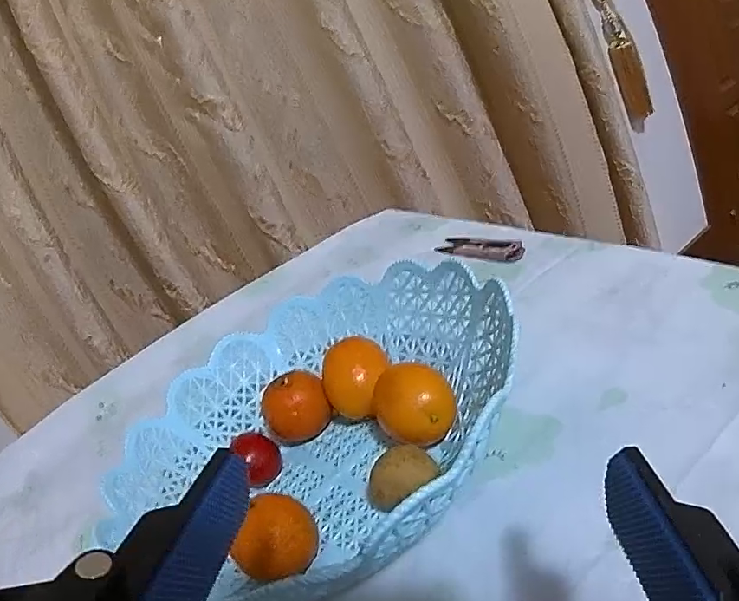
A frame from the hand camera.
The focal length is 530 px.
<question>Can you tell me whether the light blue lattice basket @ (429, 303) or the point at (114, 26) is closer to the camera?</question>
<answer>The light blue lattice basket @ (429, 303).</answer>
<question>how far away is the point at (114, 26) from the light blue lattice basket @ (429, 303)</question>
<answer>About 68.5 cm.</answer>
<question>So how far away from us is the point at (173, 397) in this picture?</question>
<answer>About 29.4 cm.</answer>
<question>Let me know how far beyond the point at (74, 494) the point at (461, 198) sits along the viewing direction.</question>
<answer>About 51.9 cm.</answer>
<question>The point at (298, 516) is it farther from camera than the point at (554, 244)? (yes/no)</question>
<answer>No.</answer>
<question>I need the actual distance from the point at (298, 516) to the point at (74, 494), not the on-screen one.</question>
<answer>About 28.2 cm.</answer>
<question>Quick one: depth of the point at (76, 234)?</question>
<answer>About 70.8 cm.</answer>
